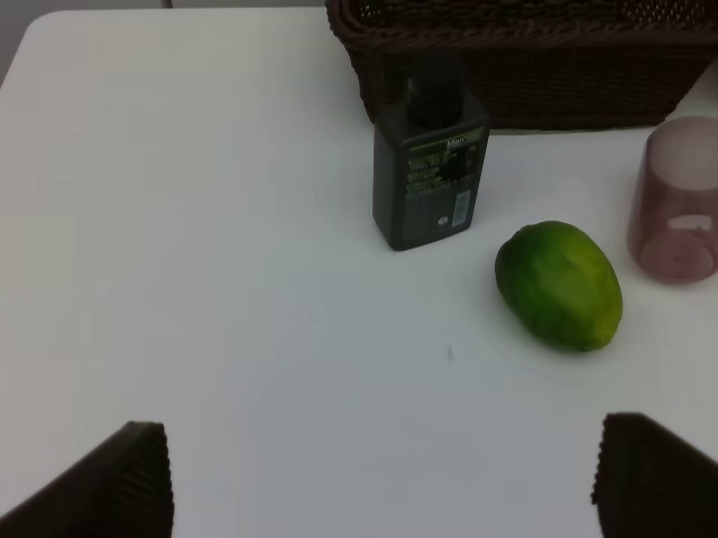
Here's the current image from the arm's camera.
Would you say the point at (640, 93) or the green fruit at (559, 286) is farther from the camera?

point at (640, 93)

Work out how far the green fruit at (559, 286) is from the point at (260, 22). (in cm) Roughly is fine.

36

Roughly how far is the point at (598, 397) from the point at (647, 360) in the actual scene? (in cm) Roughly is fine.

4

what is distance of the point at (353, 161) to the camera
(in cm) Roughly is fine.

45

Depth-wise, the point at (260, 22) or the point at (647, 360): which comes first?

point at (647, 360)

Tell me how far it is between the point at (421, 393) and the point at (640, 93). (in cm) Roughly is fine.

24

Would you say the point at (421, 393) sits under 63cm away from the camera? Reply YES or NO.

YES

